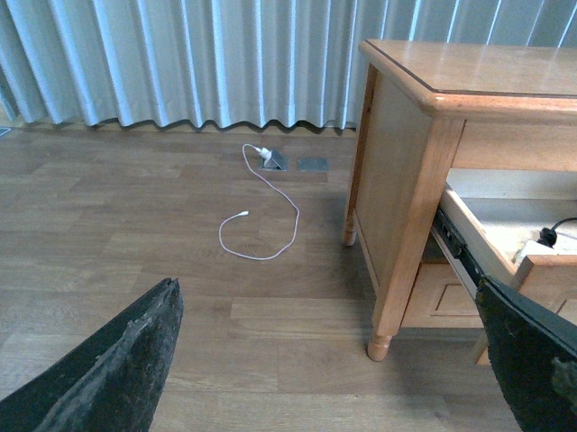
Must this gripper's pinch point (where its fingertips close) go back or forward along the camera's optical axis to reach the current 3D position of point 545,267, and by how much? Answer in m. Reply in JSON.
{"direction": "forward", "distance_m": 0.207}

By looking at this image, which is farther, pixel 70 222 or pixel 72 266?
pixel 70 222

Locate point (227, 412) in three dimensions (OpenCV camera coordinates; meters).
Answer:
(-0.103, 0.325, 0.606)

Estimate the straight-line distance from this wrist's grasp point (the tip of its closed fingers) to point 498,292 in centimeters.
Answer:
4.6

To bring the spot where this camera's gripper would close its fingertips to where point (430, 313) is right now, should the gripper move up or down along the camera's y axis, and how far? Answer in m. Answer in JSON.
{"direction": "down", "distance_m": 0.133}

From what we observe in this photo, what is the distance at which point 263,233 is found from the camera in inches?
41.12

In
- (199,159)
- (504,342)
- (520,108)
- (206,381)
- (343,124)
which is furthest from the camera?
(343,124)

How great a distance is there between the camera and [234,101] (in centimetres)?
166.9

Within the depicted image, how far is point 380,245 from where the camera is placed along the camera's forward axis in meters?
0.641

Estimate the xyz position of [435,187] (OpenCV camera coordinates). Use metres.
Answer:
(0.186, -0.043, 0.453)

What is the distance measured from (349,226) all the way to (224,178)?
1.852 ft

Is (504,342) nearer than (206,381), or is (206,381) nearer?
(504,342)

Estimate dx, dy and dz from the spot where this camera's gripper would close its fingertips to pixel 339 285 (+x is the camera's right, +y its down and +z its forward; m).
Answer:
(0.115, 0.135, 0.770)

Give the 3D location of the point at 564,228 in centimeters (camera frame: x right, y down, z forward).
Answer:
(41.1, 1.0, 53.0)

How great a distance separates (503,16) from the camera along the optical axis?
149.9cm

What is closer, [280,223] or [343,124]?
[280,223]

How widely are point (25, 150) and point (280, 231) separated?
3.978 ft

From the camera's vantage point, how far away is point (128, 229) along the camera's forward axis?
1046 millimetres

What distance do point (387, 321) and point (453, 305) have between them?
11.0 centimetres

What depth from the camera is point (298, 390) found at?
642 mm

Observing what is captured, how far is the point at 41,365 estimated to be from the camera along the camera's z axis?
0.674 metres

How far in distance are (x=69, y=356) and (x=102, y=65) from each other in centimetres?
179.8

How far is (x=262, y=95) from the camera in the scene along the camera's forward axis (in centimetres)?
163.8

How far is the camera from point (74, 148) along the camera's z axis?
5.005 feet

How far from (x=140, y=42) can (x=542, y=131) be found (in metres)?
1.530

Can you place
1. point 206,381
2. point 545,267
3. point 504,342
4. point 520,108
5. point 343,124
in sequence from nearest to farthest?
point 504,342 → point 545,267 → point 520,108 → point 206,381 → point 343,124

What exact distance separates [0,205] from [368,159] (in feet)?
3.780
